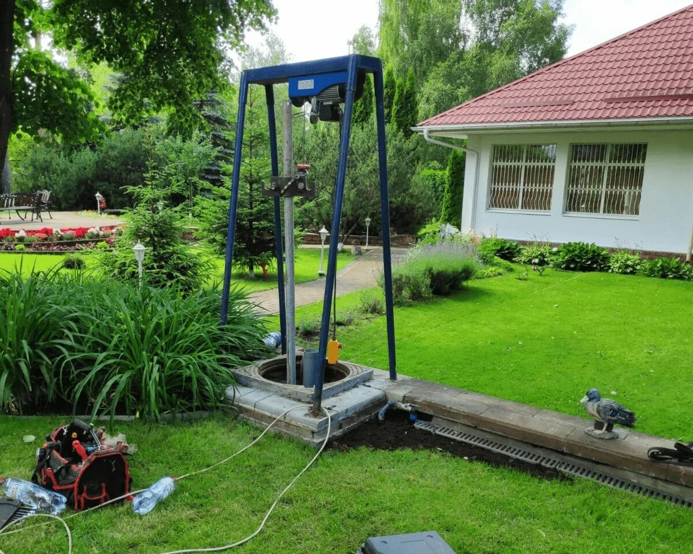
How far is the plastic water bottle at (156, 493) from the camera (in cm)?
293.4
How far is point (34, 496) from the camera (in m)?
2.854
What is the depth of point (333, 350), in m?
4.109
